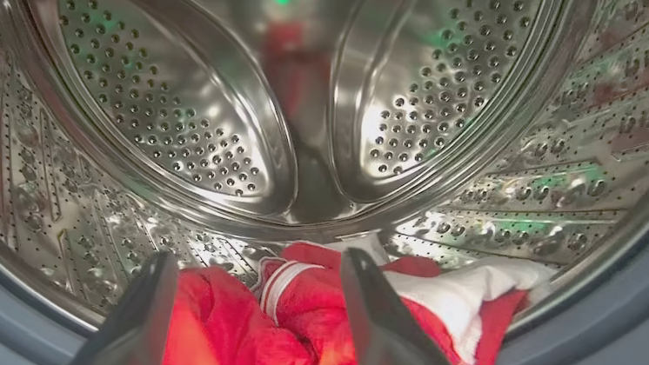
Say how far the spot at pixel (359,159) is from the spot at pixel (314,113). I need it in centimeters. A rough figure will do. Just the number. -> 6
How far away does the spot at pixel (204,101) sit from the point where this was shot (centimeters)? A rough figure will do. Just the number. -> 40
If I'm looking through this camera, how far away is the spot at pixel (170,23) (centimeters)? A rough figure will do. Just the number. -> 37
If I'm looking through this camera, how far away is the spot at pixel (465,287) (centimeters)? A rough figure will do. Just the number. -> 21
